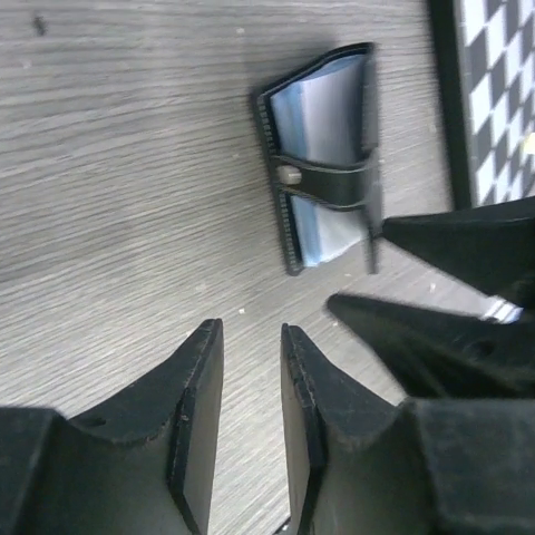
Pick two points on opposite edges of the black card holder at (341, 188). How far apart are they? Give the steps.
Physical span: about 5.4 cm
Edge pixels: (266, 162), (377, 157)
Apparent span = sqrt((377 - 266)^2 + (162 - 157)^2) = 111 px
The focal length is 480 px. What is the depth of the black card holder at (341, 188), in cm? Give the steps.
Depth = focal length * physical span / apparent span = 480 * 5.4 / 111 = 23.4 cm
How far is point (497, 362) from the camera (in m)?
0.153
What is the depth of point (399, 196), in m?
0.349
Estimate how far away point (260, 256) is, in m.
0.250
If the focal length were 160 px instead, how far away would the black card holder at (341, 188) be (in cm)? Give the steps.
Depth = focal length * physical span / apparent span = 160 * 5.4 / 111 = 7.8 cm
